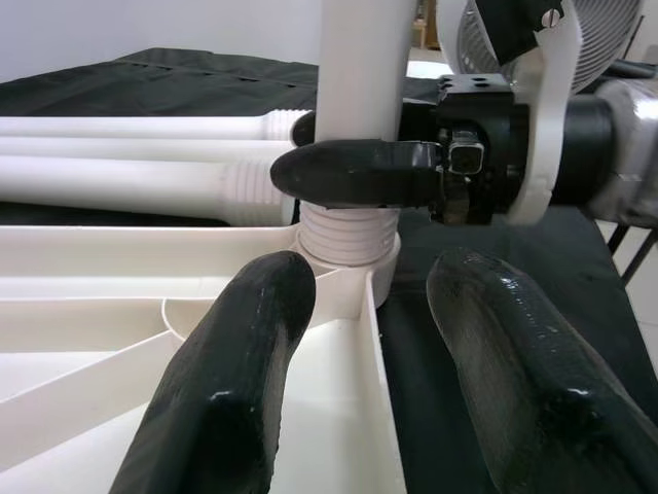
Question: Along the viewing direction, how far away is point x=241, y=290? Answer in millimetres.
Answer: around 77 mm

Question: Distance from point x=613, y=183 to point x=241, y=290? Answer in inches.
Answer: around 6.4 in

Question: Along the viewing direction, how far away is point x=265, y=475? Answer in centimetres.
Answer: around 6.3 cm

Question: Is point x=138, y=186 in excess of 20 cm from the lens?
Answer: yes

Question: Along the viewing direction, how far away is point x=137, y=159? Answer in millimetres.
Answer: around 313 mm

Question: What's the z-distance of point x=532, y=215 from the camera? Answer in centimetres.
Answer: around 17.0 cm

